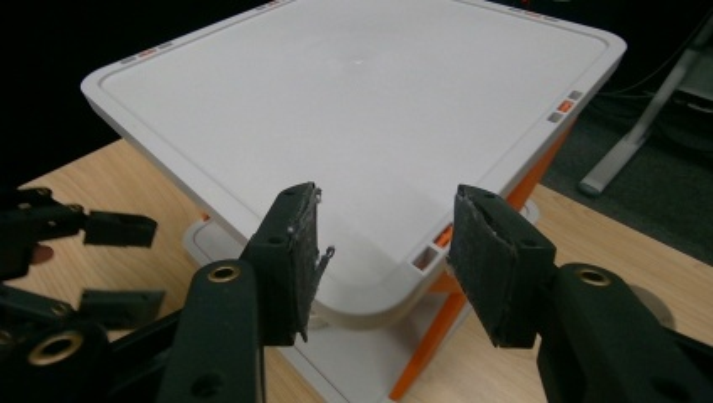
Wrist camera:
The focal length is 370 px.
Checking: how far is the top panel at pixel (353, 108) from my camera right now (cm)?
19.2 cm

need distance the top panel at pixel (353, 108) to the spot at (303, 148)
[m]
0.040 m

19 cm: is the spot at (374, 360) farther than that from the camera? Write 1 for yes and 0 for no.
1

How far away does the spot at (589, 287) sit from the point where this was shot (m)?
0.065 m

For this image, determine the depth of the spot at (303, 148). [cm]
17.1 cm

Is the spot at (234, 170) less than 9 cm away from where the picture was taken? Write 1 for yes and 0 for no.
0

